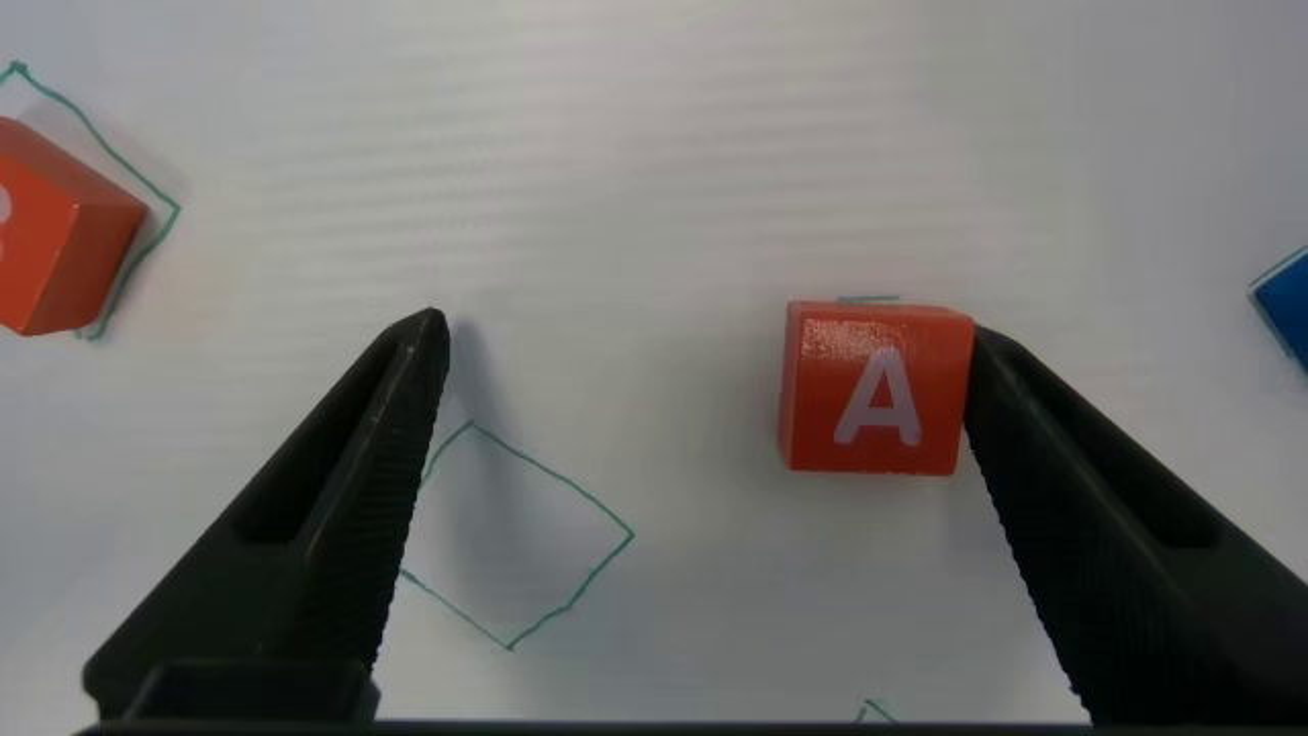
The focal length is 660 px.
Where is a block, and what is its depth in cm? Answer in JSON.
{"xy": [879, 356], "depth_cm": 11.2}
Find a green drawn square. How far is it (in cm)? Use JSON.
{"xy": [471, 428], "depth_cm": 13.6}
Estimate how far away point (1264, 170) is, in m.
0.120
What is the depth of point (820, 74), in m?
0.119
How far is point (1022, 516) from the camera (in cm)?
9.7
